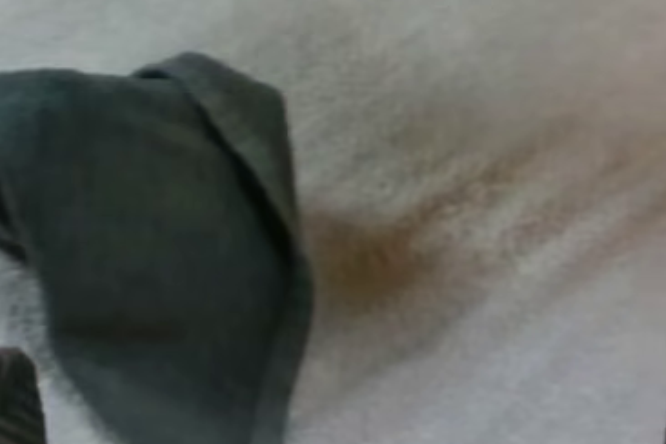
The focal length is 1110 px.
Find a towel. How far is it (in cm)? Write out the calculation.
Position in the image: (144, 190)
Opposite edges: (53, 344), (289, 156)
Size in pixels = √((289 − 53)² + (344 − 156)²) = 302 px
True size ≈ 12.2 cm
Distance from the camera = focal length × true size ÷ size in pixels = 1110 × 12.2 ÷ 302 = 44.8 cm
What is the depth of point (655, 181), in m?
0.588
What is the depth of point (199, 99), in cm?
45.3
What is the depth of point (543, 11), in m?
0.680
